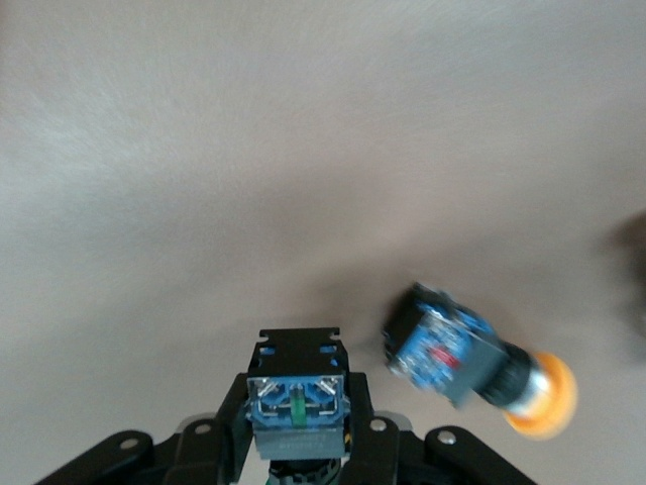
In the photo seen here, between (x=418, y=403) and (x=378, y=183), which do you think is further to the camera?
(x=418, y=403)

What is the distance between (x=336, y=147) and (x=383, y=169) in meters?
0.022

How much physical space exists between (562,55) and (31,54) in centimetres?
20.2

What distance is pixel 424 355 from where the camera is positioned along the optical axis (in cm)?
16.5

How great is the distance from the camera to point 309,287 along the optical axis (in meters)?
0.185

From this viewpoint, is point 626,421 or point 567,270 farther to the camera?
point 626,421

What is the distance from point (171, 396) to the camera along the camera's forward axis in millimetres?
208

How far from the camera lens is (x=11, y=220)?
0.172 m

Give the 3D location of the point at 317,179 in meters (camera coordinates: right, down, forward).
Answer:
(-0.004, -0.029, 0.166)

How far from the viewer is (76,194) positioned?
0.168 m

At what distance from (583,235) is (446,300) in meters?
0.069

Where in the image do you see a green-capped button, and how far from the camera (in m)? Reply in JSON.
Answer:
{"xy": [299, 403], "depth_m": 0.132}

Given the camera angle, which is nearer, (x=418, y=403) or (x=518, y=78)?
(x=518, y=78)

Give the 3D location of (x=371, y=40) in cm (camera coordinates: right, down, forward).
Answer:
(1.7, -7.8, 14.6)

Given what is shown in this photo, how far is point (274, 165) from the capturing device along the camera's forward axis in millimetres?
163

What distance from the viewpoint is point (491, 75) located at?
15.1 centimetres

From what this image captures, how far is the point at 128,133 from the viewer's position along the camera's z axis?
0.520 feet
